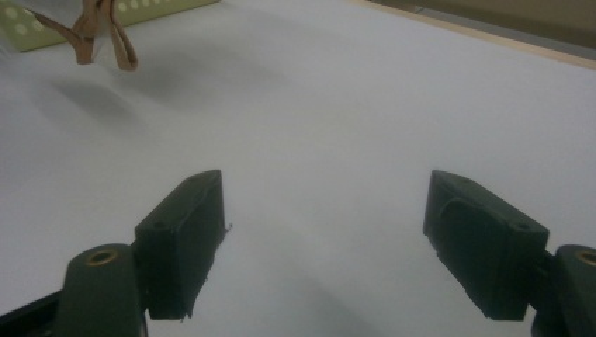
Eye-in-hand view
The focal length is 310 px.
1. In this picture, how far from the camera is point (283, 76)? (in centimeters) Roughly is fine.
About 30 centimeters from the camera.
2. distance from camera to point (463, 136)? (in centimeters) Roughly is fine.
23 centimeters from the camera.
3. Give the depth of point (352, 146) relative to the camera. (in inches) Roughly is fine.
It's roughly 9 inches from the lens.
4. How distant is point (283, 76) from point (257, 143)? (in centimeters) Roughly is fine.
I'd say 10 centimeters.
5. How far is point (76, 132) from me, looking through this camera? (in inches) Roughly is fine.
Estimated at 9 inches.
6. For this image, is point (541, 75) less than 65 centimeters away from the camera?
Yes.
